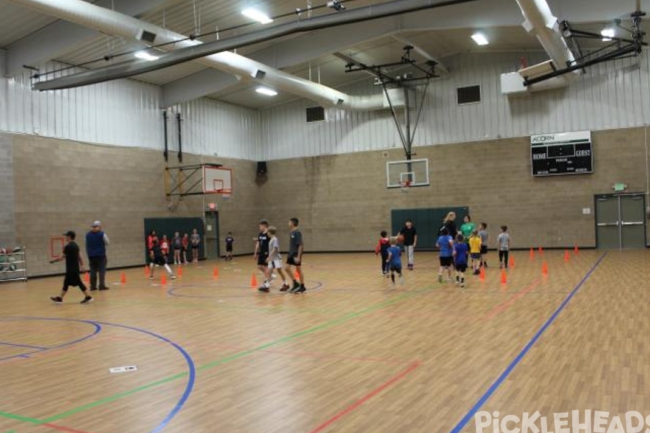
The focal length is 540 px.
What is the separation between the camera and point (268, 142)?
30690 mm

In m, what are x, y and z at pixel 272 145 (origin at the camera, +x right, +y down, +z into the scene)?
(-2.94, -4.00, 30.58)

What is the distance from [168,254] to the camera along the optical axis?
25.0m

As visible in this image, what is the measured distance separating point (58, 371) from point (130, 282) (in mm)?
11095

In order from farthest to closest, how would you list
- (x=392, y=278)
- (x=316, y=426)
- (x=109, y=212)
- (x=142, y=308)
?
(x=109, y=212)
(x=392, y=278)
(x=142, y=308)
(x=316, y=426)

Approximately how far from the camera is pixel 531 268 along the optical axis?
16527mm

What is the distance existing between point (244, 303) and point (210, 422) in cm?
711

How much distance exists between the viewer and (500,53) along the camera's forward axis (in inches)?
966

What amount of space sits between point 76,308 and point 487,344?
344 inches

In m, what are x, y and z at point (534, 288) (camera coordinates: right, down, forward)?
(4.69, 1.61, 12.07)

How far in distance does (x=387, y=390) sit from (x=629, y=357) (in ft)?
9.63

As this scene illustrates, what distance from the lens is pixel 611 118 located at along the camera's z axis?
75.2ft

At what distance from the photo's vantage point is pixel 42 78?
20.3 m

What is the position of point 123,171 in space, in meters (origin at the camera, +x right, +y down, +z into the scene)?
(-8.62, -1.94, 23.22)

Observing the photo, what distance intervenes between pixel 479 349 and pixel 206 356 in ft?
11.4

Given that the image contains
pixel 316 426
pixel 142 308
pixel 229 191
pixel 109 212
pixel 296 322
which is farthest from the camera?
pixel 229 191

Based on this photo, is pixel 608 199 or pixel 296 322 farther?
pixel 608 199

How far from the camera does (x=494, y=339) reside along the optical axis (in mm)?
7240

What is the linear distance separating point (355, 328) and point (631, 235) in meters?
19.5

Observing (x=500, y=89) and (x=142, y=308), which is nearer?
(x=142, y=308)

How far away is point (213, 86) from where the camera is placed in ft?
77.1

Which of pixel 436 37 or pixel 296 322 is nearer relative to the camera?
pixel 296 322

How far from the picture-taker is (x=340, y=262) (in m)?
22.5
